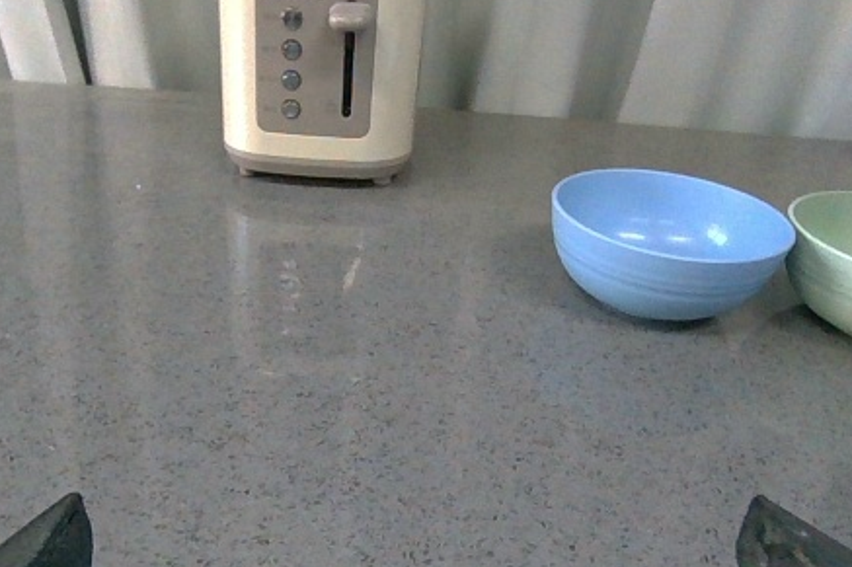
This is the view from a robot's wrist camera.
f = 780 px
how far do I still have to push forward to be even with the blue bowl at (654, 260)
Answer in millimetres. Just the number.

288

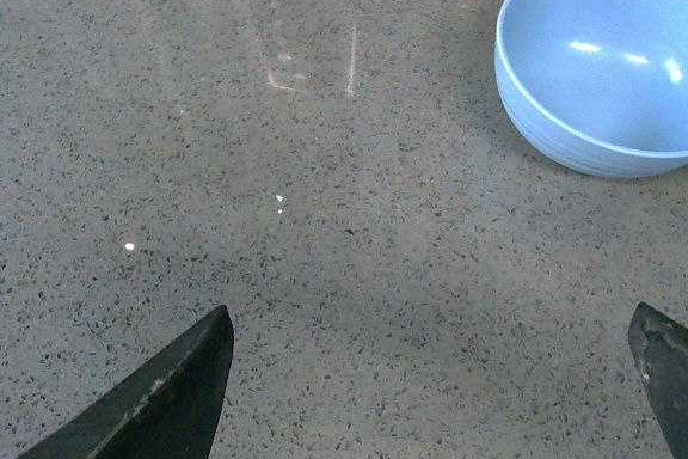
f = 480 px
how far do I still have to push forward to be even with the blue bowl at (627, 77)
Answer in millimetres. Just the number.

216

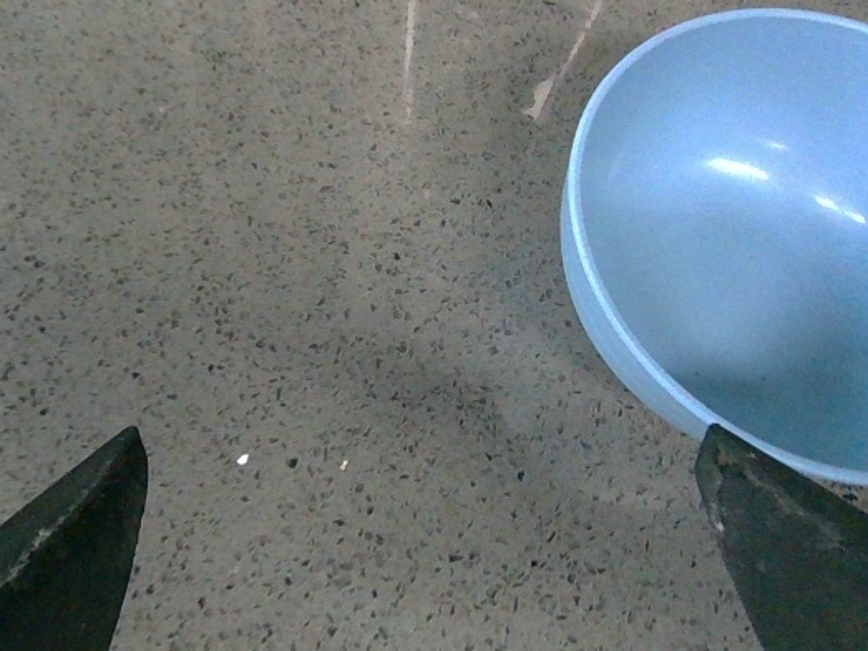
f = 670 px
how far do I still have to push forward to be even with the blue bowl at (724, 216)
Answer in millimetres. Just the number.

135

